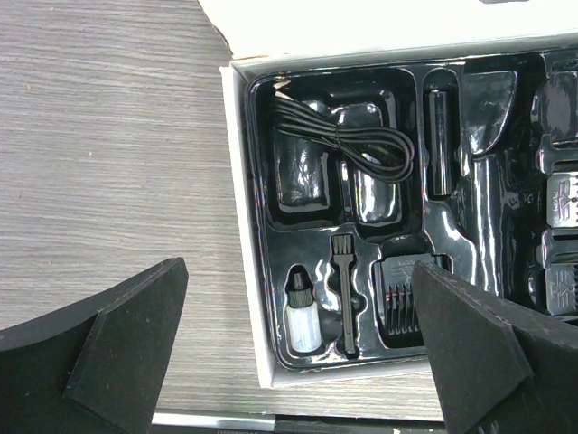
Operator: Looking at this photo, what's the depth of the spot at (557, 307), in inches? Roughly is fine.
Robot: 10 inches
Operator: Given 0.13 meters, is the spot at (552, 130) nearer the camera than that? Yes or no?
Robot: no
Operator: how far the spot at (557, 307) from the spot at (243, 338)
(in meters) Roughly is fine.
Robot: 0.23 meters
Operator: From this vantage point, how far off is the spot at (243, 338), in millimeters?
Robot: 316 millimeters
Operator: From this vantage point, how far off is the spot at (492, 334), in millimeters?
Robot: 84 millimeters
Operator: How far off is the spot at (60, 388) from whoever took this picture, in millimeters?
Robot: 75 millimeters
